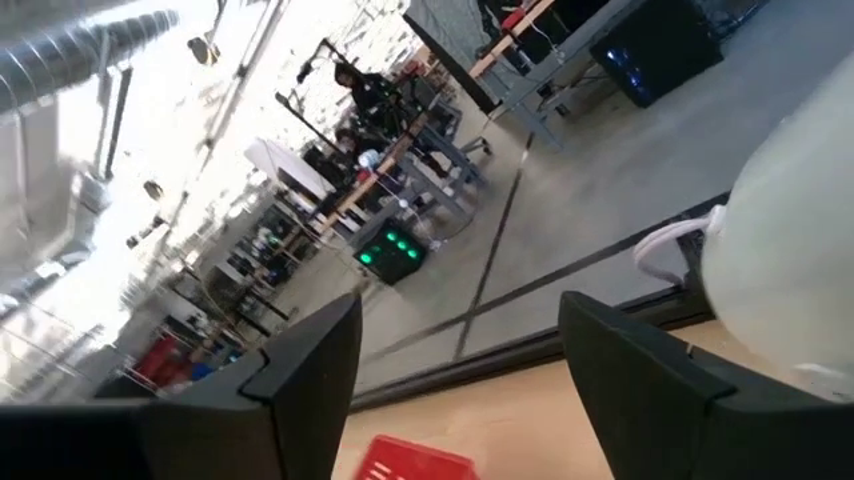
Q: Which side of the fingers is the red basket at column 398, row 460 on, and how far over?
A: 3.4cm left.
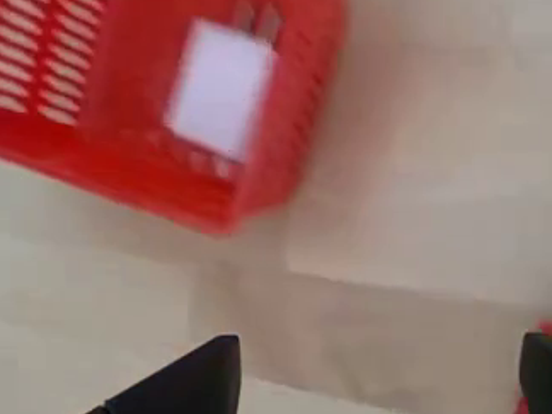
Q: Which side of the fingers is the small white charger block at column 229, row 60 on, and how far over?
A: 5.1cm left.
